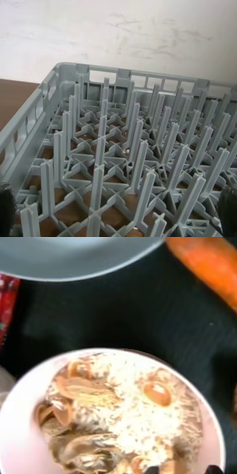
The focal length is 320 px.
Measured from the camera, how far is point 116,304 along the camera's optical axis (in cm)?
19.3

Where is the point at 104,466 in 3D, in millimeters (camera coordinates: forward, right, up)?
(195, -8, -68)

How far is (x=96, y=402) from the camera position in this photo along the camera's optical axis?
18.5cm

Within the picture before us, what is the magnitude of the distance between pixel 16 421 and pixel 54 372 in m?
0.034

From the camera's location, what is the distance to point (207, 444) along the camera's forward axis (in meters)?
0.174

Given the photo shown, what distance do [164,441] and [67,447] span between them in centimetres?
5.6

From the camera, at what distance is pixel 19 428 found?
19.0cm

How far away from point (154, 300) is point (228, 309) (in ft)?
0.146

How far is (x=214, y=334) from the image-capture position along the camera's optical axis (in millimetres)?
185

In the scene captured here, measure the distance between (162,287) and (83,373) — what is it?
0.221 ft

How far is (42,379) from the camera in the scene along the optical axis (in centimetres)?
18.2

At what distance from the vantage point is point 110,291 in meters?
0.192

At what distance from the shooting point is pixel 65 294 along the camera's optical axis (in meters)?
0.199

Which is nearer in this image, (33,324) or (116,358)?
(116,358)

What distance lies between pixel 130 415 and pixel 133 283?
3.02 inches

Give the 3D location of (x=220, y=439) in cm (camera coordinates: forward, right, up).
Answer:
(15.4, 5.2, -4.3)

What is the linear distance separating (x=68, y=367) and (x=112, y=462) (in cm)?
6.4

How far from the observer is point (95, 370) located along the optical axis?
0.604ft

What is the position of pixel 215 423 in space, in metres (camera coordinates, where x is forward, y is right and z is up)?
(0.151, 0.048, -0.034)

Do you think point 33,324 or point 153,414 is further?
point 33,324
